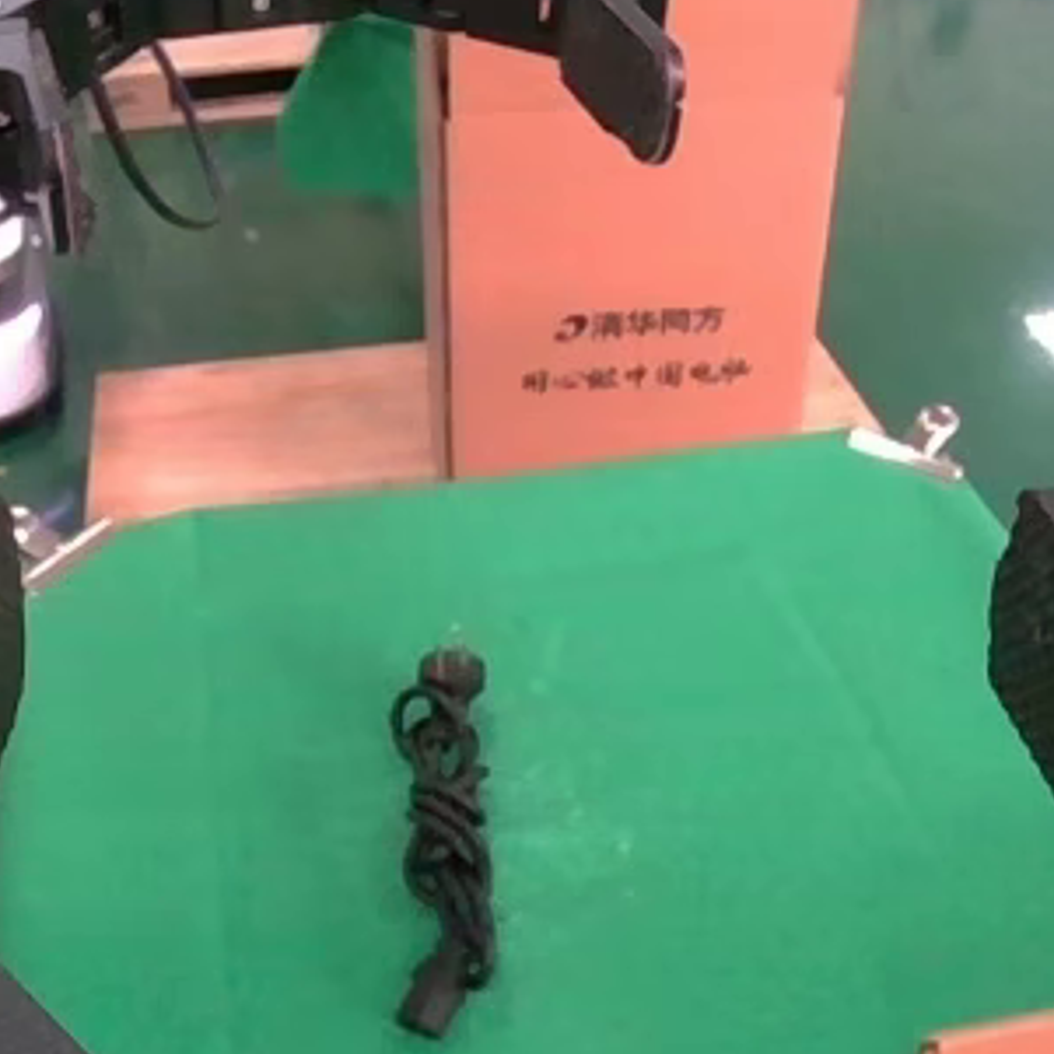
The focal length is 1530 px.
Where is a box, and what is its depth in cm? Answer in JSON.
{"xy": [632, 274], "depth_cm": 165.9}
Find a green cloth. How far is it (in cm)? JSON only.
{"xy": [796, 887], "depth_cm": 71.9}
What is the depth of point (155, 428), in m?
2.429
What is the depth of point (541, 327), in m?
1.693
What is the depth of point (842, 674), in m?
0.843
